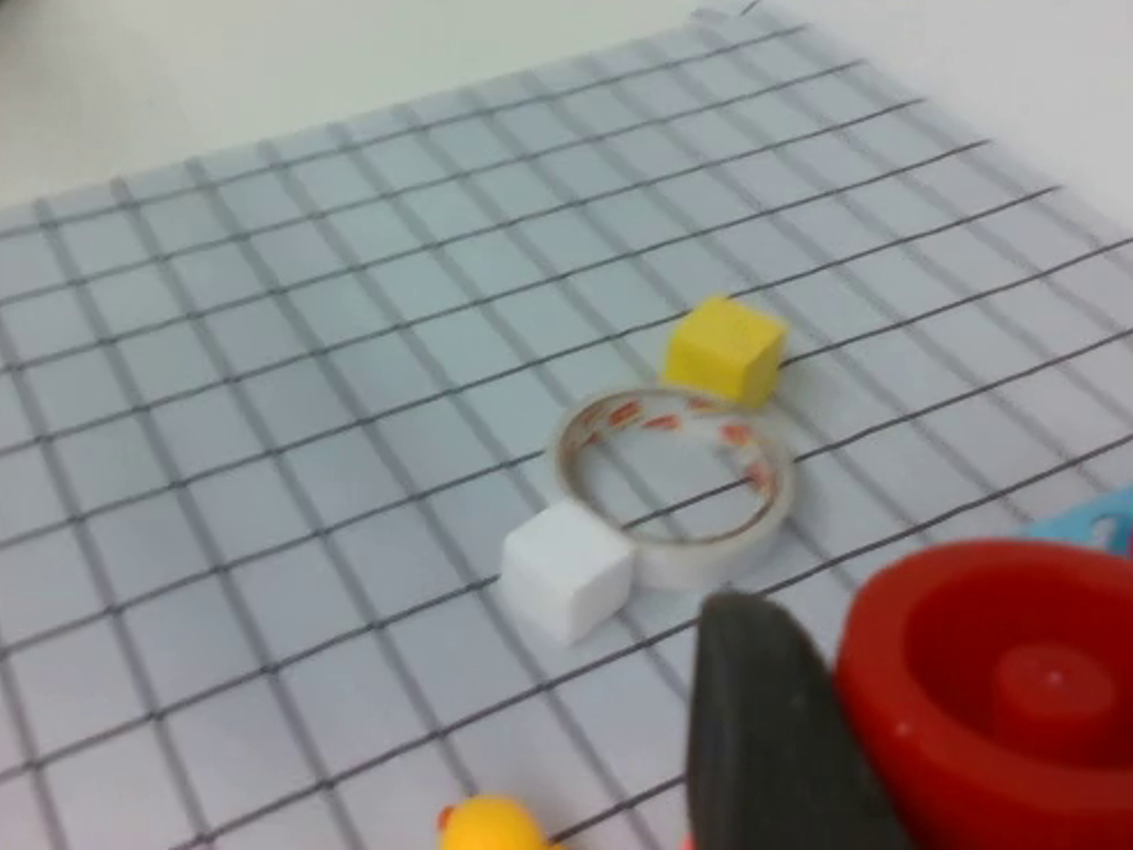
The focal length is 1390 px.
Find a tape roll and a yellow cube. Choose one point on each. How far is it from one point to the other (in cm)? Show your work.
Tape roll: pixel (671, 563), depth ≈ 48.5 cm
Yellow cube: pixel (726, 344), depth ≈ 54.8 cm
Gap across the image ≈ 8.2 cm
Depth gap = 54.8 - 48.5 = 6.3 cm
Distance = √(gap across the image² + depth gap²) = √(8.2² + 6.3²) = 10.3 cm
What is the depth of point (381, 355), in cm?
59.3
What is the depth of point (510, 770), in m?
0.433
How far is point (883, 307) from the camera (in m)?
0.620
